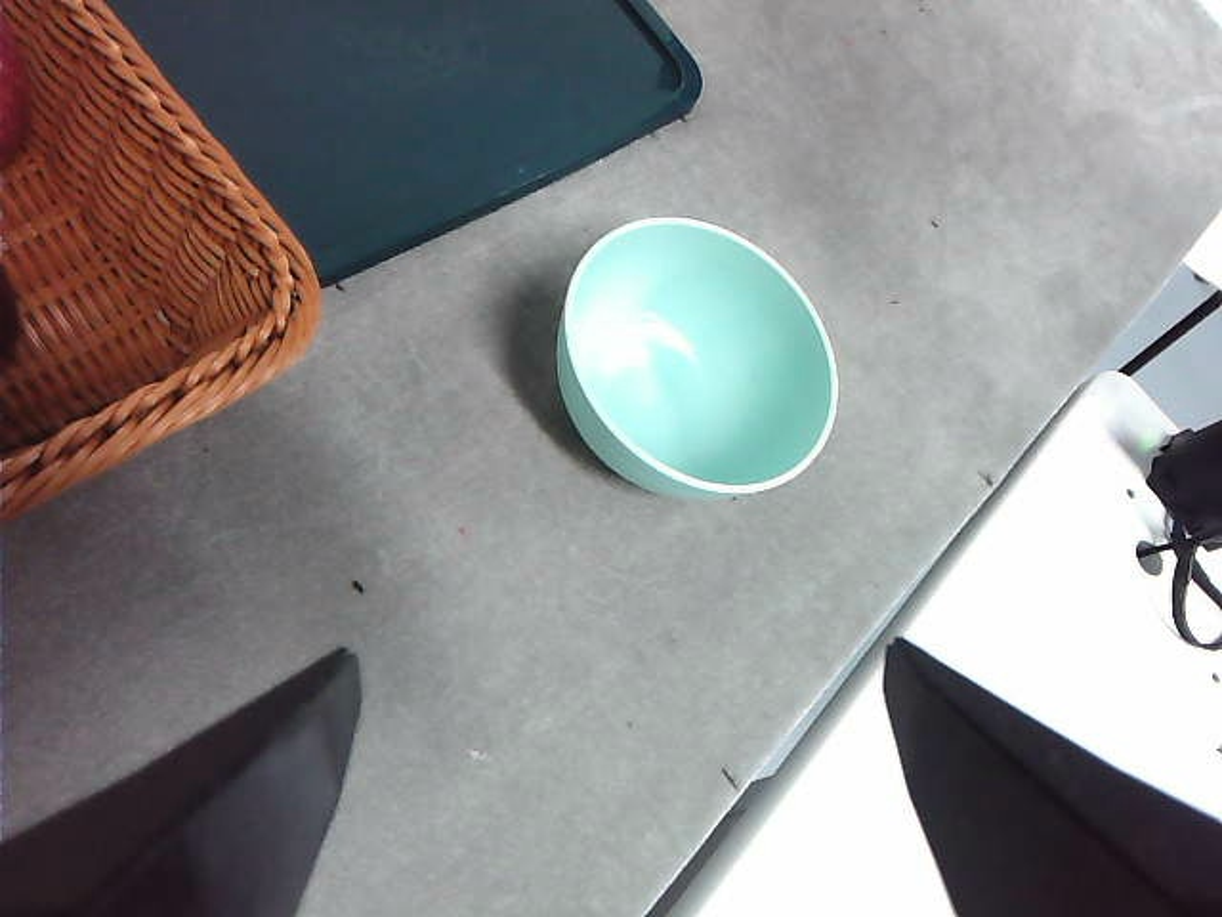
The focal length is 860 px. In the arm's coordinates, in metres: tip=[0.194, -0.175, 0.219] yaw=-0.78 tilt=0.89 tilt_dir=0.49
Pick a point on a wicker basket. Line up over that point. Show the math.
Wicker basket: pixel (167, 291)
Where the gripper would land: (426, 807)
Offset right in the picture ≈ -0.109 m
Offset up in the picture ≈ 0.160 m
Picture right, in the arm's axes = (cos(yaw), sin(yaw)) = (cos(-0.78), sin(-0.78)) = (0.711, -0.703)
Picture up, in the arm's axes = (-sin(yaw), cos(yaw)) = (0.703, 0.711)
Move = offset right × picture right + offset up × picture up = -0.109 × (0.711, -0.703) + 0.160 × (0.703, 0.711) = (0.035, 0.190) m
Goal = tip + move = (0.194, -0.175) + (0.035, 0.190) = (0.229, 0.015) m
Length of the move = √(0.035² + 0.190²) = 0.193 m
Lined up before moving (within 0.02 m)? 0.193 ≥ 0.02, so no
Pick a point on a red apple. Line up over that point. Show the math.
Red apple: pixel (14, 86)
Where the gripper would land: (426, 807)
Offset right in the picture ≈ -0.156 m
Offset up in the picture ≈ 0.193 m
Picture right, in the arm's axes = (cos(yaw), sin(yaw)) = (cos(-0.78), sin(-0.78)) = (0.711, -0.703)
Picture up, in the arm's axes = (-sin(yaw), cos(yaw)) = (0.703, 0.711)
Move = offset right × picture right + offset up × picture up = -0.156 × (0.711, -0.703) + 0.193 × (0.703, 0.711) = (0.025, 0.247) m
Goal = tip + move = (0.194, -0.175) + (0.025, 0.247) = (0.219, 0.072) m
Length of the move = √(0.025² + 0.247²) = 0.248 m
Lined up before moving (within 0.02 m)? 0.248 ≥ 0.02, so no
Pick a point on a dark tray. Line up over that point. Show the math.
Dark tray: pixel (388, 123)
Where the gripper would land: (426, 807)
Offset right in the picture ≈ -0.048 m
Offset up in the picture ≈ 0.276 m
Picture right, in the arm's axes = (cos(yaw), sin(yaw)) = (cos(-0.78), sin(-0.78)) = (0.711, -0.703)
Picture up, in the arm's axes = (-sin(yaw), cos(yaw)) = (0.703, 0.711)
Move = offset right × picture right + offset up × picture up = -0.048 × (0.711, -0.703) + 0.276 × (0.703, 0.711) = (0.160, 0.230) m
Goal = tip + move = (0.194, -0.175) + (0.160, 0.230) = (0.354, 0.055) m
Length of the move = √(0.160² + 0.230²) = 0.280 m
Lined up before moving (within 0.02 m)? 0.280 ≥ 0.02, so no
